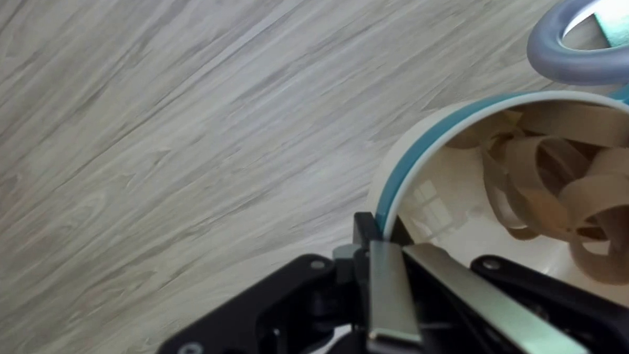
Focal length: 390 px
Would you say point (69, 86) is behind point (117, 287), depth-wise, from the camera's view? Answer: No.
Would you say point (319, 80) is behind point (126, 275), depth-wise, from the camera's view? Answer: No.
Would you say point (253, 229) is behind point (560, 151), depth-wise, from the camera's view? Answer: Yes.
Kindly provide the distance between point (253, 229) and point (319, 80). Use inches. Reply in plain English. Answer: The straight-line distance between point (253, 229) and point (319, 80) is 12.8 inches.
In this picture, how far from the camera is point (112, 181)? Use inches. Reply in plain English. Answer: From where the picture was taken, point (112, 181) is about 31.7 inches away.
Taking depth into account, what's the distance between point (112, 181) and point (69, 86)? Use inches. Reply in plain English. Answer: Straight-line distance, point (112, 181) to point (69, 86): 8.0 inches.
